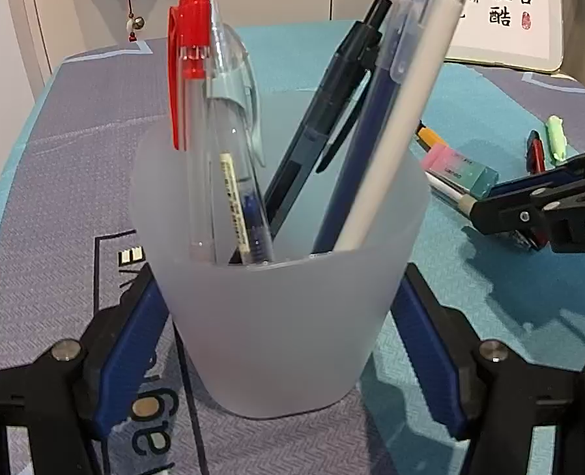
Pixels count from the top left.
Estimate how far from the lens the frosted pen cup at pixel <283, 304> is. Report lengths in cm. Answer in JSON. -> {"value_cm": 8.4}
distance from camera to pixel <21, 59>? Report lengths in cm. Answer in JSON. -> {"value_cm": 48.2}
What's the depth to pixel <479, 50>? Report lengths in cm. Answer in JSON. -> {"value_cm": 35.9}
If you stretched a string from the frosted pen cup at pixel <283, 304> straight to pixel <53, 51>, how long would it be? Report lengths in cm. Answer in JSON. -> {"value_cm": 69.3}
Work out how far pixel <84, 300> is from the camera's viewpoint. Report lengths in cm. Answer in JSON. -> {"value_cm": 17.0}
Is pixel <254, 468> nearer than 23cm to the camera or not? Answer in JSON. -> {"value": true}
